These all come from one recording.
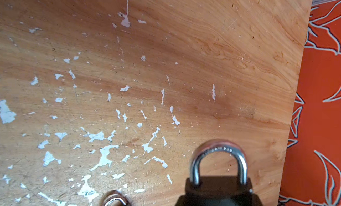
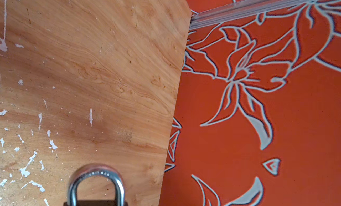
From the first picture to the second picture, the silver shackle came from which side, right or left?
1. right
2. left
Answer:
1.
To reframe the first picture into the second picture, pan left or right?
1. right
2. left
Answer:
1.
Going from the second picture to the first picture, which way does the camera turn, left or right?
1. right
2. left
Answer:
2.
